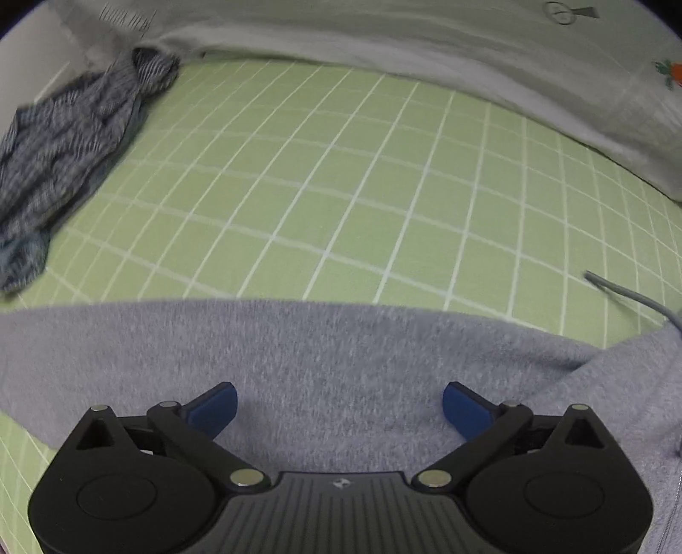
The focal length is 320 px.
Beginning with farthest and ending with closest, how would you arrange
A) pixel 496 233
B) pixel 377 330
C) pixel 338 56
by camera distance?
pixel 338 56
pixel 496 233
pixel 377 330

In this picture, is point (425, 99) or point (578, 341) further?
point (425, 99)

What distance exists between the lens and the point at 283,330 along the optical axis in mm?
168

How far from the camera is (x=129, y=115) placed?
25.9 centimetres

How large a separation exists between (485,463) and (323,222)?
0.17 meters

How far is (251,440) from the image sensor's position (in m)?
0.14

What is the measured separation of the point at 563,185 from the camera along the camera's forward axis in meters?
0.20

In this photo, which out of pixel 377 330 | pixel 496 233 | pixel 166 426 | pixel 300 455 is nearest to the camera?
pixel 166 426

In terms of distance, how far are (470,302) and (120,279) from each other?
243 millimetres

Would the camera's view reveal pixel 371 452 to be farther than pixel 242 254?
No

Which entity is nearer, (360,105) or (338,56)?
(360,105)

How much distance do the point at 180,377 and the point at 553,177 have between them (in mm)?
311

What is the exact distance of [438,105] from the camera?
242 millimetres

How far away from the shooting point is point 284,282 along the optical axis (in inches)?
7.23

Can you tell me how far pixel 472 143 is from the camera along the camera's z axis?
0.718 ft

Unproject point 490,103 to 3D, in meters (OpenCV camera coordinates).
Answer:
(0.153, -0.203, 0.243)

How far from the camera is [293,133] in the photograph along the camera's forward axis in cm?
23.7

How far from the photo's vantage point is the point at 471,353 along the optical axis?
0.509ft

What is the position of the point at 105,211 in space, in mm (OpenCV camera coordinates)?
(-223, -89, 231)

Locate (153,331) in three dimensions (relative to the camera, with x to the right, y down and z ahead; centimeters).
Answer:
(-11.9, 1.7, 17.7)

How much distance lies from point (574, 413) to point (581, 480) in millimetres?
37

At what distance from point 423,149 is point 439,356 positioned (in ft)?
0.53

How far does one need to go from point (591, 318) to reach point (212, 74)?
0.49 m
